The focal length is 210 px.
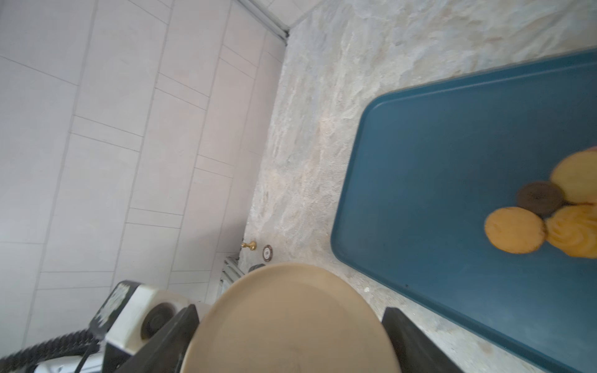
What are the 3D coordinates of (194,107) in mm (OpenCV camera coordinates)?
(-266, -236, 587)

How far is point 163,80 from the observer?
0.540 meters

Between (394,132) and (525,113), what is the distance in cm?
13.8

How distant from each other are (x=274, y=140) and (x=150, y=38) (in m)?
0.377

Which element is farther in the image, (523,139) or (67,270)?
(67,270)

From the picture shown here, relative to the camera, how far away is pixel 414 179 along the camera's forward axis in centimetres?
29.7

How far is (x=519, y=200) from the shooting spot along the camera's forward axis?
0.211 metres

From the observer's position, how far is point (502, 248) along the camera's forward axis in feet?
0.698

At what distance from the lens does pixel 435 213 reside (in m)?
0.271

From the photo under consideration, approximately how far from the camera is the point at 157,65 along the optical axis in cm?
52.7

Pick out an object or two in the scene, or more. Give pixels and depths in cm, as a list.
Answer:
- cookies (513, 234): 20.7 cm
- tray (452, 129): 27.1 cm
- counter (322, 129): 46.2 cm

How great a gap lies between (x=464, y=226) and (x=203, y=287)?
0.698m

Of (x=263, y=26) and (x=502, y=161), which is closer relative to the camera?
(x=502, y=161)

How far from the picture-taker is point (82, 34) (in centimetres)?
45.0

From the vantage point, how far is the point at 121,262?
54.9 cm

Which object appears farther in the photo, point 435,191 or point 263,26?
point 263,26

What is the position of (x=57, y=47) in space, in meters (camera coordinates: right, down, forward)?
(-0.478, -0.292, 0.432)

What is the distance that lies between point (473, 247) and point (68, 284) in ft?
2.598
